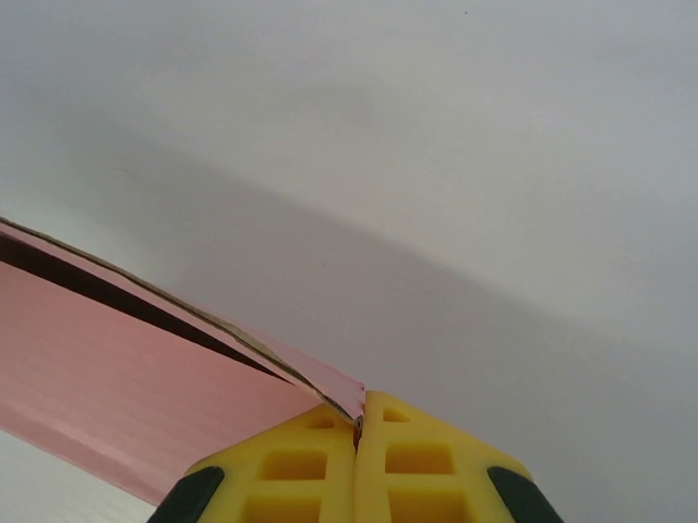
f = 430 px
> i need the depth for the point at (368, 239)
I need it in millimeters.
243 millimeters.
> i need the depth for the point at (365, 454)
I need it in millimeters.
68 millimeters.
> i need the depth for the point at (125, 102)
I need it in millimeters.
307 millimeters.
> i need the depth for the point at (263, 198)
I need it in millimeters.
261 millimeters.
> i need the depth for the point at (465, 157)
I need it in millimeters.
262 millimeters.
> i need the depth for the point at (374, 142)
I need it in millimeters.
273 millimeters.
